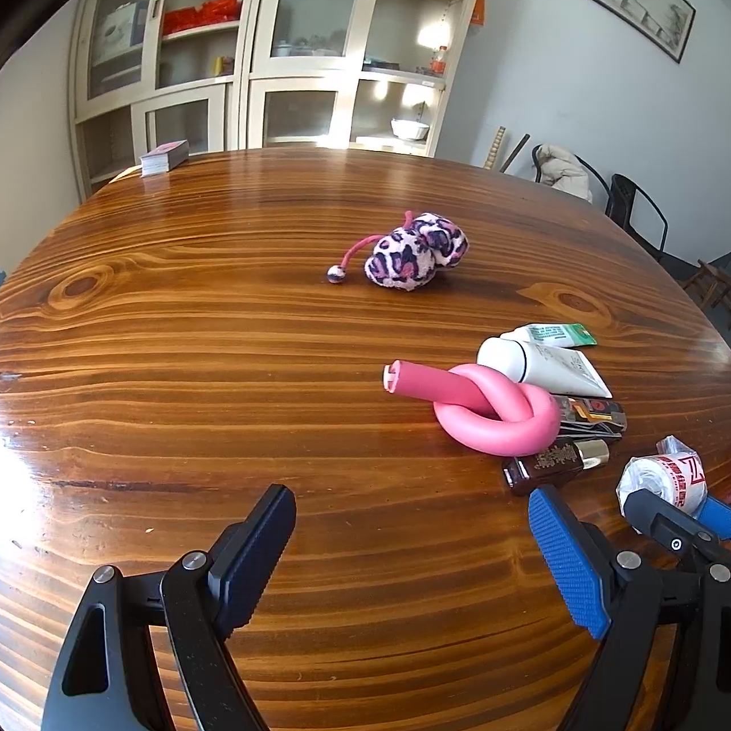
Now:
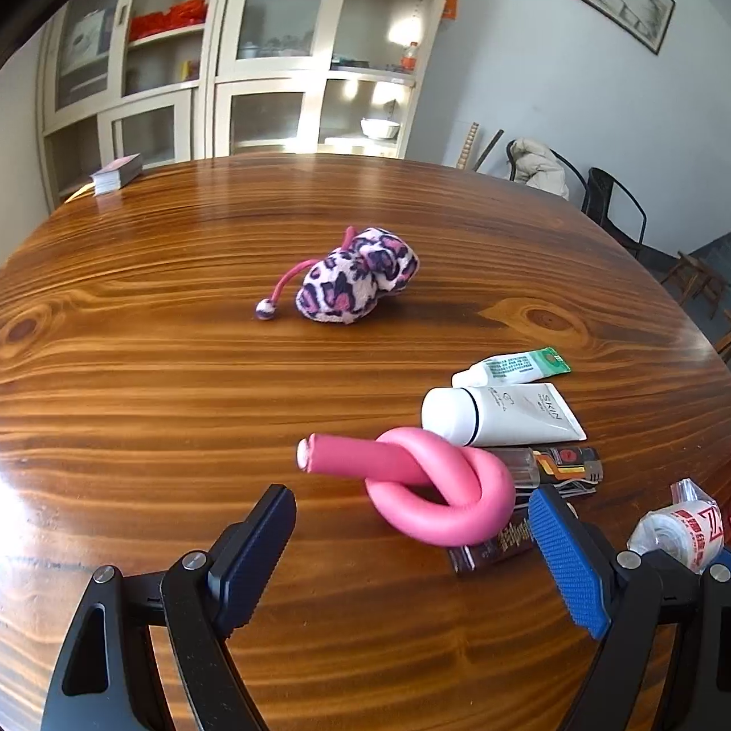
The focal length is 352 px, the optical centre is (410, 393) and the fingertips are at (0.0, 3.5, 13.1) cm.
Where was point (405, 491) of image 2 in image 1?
[468, 411]
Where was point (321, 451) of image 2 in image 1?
[403, 375]
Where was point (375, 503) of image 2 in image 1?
[442, 422]
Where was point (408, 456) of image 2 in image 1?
[472, 384]
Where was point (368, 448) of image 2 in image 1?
[440, 375]
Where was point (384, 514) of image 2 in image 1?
[449, 430]
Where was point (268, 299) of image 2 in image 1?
[339, 266]
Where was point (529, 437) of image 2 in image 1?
[565, 387]
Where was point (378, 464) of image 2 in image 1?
[447, 389]
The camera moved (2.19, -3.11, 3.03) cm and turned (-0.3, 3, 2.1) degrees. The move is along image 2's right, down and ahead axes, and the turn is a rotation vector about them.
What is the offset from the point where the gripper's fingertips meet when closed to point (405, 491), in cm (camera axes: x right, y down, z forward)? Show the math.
Match in image 1: (468, 411)
Lens distortion: small
Without the rotation = (468, 411) rotated by (0.3, -3, -2.1) degrees = (450, 407)
Disparity in y = 407 - 491 = -84 px
Pixels from centre = 407 - 393 = 14 px
Depth = (focal length · move down - pixels from centre · move ahead) / disparity = (352 · (-3.11) - 14 · 3.03) / (-84) = (-1094.72 - 42.42) / (-84) = -1137.14 / (-84) = 13.5 cm
Right of the camera = (x - centre x) · depth / focal length = (405 - 410) · 13.5 / 352 = -0.2 cm
Down from the camera = (y - centre y) · depth / focal length = (491 - 393) · 13.5 / 352 = 3.8 cm
From the fingertips = (right, down, depth) - fingertips = (-0.2, 3.8, 13.5) - (0.0, 3.5, 13.1) = (-0.2, 0.3, 0.4) cm
Would the fingertips close on that exact spot? yes
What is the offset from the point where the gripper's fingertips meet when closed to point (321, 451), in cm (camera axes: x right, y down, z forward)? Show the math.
Match in image 1: (403, 375)
Lens distortion: small
Without the rotation = (403, 375) rotated by (0.3, -3, -2.1) degrees = (384, 374)
Disparity in y = 374 - 451 = -77 px
Pixels from centre = 374 - 393 = -19 px
Depth = (focal length · move down - pixels from centre · move ahead) / disparity = (352 · (-3.11) - (-19) · 3.03) / (-77) = (-1094.72 - (-57.57)) / (-77) = -1037.15 / (-77) = 13.5 cm
Right of the camera = (x - centre x) · depth / focal length = (321 - 410) · 13.5 / 352 = -3.4 cm
Down from the camera = (y - centre y) · depth / focal length = (451 - 393) · 13.5 / 352 = 2.2 cm
From the fingertips = (right, down, depth) - fingertips = (-3.4, 2.2, 13.5) - (0.0, 3.5, 13.1) = (-3.4, -1.3, 0.4) cm
Would the fingertips close on that exact spot? maybe
